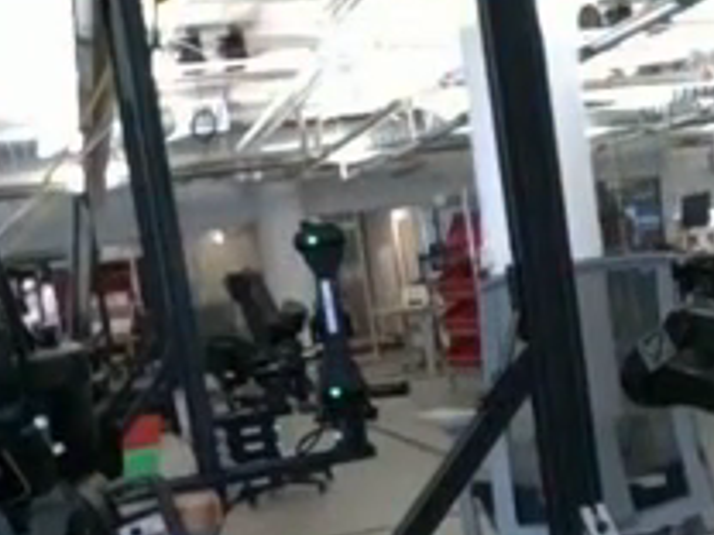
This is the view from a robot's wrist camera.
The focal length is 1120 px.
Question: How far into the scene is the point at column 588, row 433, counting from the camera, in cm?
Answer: roughly 81.4 centimeters

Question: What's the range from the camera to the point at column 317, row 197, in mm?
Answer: roughly 5143 millimeters

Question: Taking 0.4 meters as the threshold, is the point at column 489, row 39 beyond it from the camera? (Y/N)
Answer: Y

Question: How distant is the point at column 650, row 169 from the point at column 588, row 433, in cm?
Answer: roughly 439.7 centimeters

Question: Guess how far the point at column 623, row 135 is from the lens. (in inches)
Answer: roughly 198.5 inches

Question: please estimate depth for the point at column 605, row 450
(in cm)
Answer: roughly 82.5 centimeters

